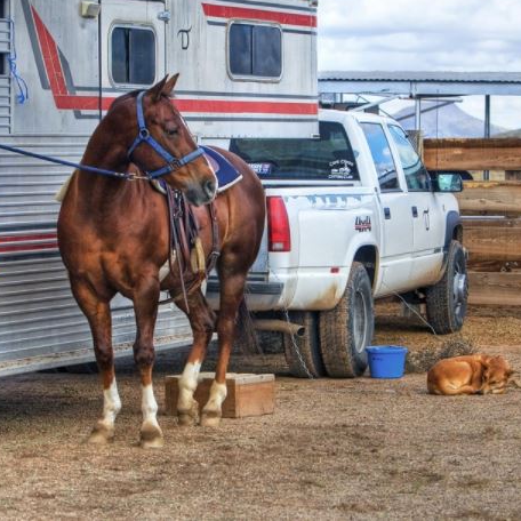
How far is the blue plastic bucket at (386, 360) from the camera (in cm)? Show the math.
Endpoints: (366, 351), (407, 351)
True span ≈ 32.7 cm
Span in the image = 407 − 366 = 41 px
Focal length ≈ 1430 px
Depth = focal length × true span ÷ span in the image = 1430 × 32.7 ÷ 41 = 1140.5 cm
